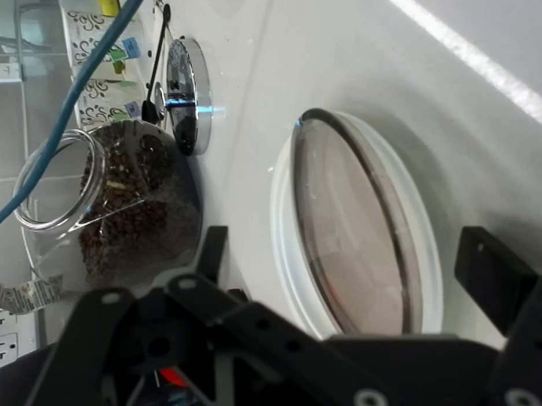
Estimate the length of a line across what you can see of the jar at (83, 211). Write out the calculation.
Actual size ≈ 19.4 cm
Opposite edges: (21, 223), (196, 190)
Apparent size = sqrt((196 - 21)^2 + (223 - 190)^2) = 178 px
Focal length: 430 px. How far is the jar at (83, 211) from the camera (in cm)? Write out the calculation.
Distance = focal length * actual size / apparent size = 430 * 19.4 / 178 = 46.9 cm
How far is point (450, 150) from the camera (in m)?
0.17
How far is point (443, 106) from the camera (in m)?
0.17
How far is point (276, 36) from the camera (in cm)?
29.1
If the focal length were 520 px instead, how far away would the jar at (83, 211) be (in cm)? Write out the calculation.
Distance = focal length * actual size / apparent size = 520 * 19.4 / 178 = 56.7 cm
